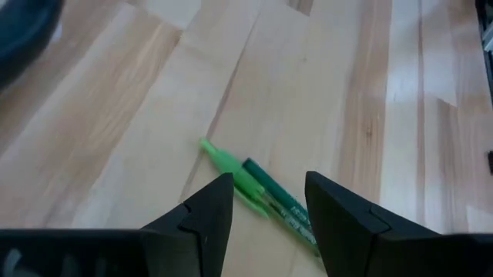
### Checking: how far is the green pen located at (256, 197) from my camera right now? Roughly is fine. Reply in plain English.
It's about 15 cm away.

### In the gripper's own frame, what is the left/right and up/down move toward the green pen located at (256, 197)? Roughly is fine. Reply in plain English.
That's 1 cm to the left and 3 cm down.

